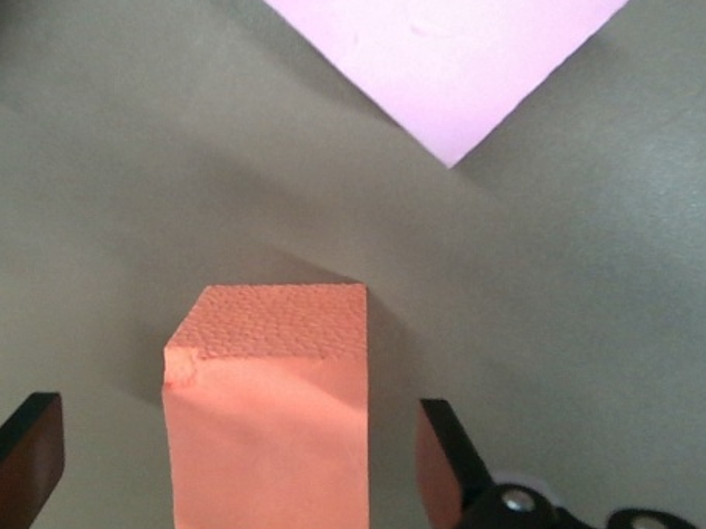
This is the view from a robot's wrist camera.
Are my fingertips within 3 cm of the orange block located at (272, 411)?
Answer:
Yes
